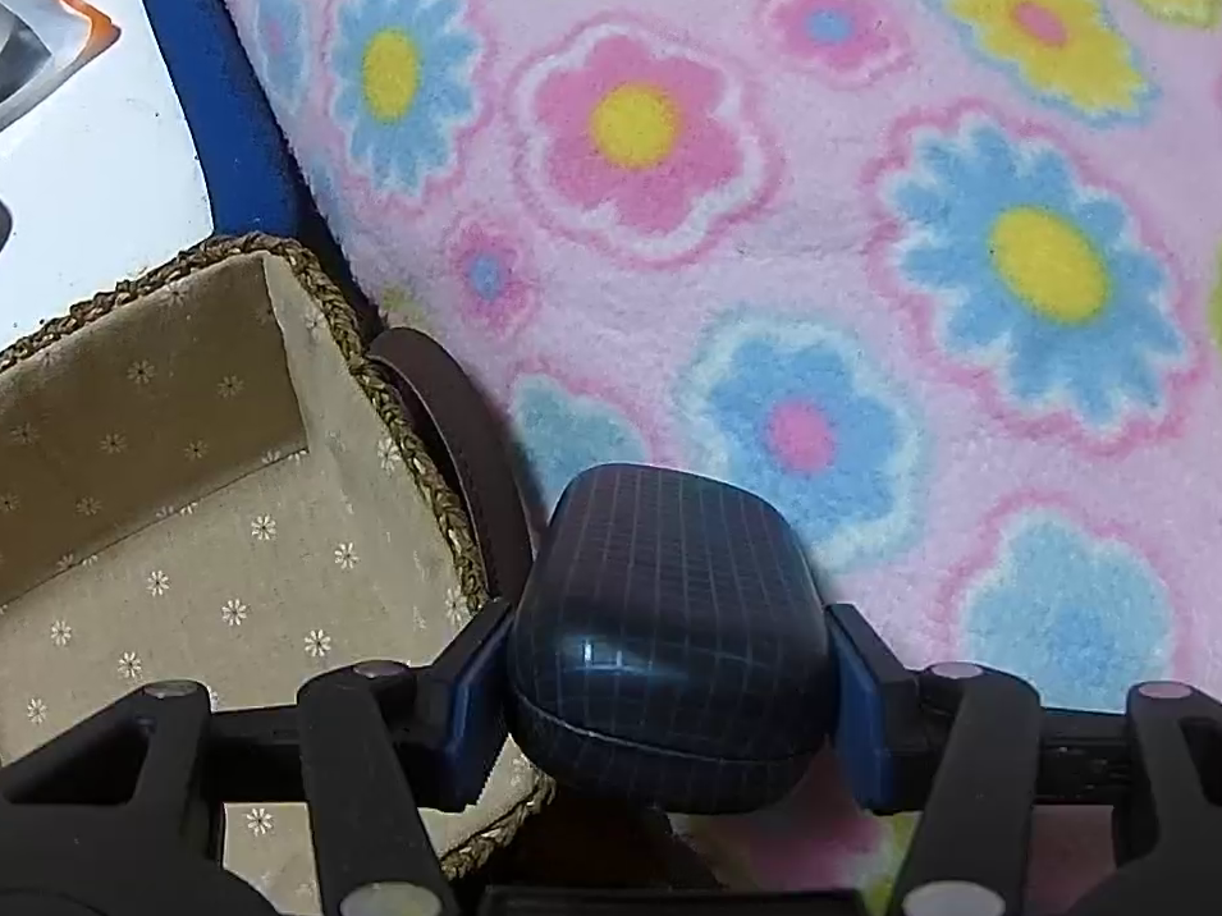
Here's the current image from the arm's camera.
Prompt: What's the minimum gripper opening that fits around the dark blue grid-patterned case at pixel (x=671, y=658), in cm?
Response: 4.3 cm

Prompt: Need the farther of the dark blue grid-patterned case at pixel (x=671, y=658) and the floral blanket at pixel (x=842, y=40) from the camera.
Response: The floral blanket

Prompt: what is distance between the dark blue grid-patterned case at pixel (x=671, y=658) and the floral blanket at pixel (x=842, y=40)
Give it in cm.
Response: 16.9 cm

